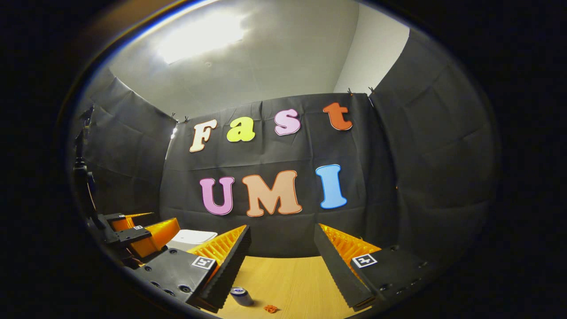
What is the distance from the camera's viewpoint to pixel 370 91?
1.021 m

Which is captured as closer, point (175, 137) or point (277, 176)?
point (277, 176)

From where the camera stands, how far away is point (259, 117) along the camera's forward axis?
1.042 metres

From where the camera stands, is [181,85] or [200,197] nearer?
[200,197]

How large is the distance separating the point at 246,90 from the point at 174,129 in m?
1.701

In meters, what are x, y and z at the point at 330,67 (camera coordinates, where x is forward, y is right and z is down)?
(1.743, 0.865, -2.063)

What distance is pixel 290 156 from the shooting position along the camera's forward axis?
898 millimetres

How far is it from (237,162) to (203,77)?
221.5cm

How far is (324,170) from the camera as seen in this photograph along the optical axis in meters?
0.837

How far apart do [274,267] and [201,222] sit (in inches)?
23.80

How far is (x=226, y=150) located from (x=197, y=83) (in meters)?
2.152

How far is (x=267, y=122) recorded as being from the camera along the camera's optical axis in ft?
3.325

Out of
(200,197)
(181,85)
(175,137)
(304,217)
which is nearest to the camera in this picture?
(304,217)

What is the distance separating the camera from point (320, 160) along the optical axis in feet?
2.821

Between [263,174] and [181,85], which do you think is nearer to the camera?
[263,174]

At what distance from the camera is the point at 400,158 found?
733 mm

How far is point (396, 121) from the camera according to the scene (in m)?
0.733

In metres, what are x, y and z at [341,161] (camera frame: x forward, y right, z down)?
(0.837, 0.379, -0.084)

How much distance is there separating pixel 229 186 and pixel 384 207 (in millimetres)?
1010

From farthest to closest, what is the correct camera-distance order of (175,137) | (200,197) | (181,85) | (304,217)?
(181,85) > (175,137) > (200,197) > (304,217)

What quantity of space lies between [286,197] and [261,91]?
2518 mm

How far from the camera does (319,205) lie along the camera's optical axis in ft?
2.573

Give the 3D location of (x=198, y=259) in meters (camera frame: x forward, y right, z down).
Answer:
(0.066, -0.053, 0.063)
